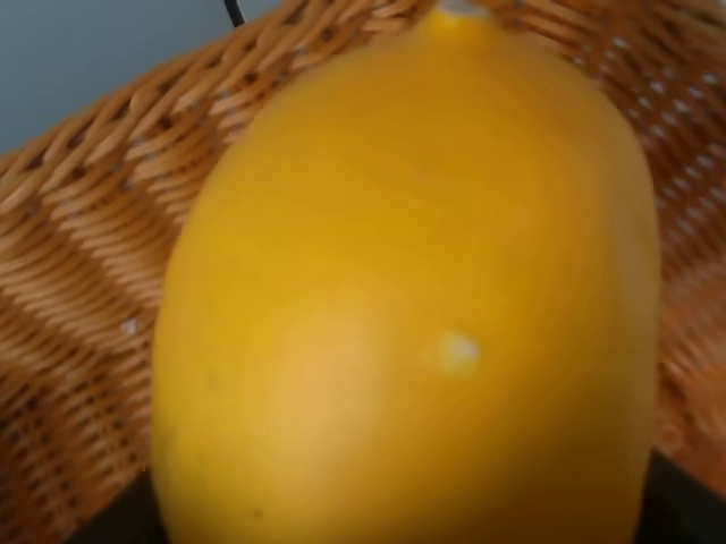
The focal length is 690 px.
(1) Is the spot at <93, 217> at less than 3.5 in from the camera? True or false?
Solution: False
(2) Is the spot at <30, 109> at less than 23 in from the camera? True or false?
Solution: True
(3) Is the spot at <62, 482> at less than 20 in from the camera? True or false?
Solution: True
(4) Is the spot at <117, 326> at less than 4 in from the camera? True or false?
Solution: False
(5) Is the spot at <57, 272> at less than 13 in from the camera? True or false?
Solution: True
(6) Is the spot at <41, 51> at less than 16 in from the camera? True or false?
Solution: True
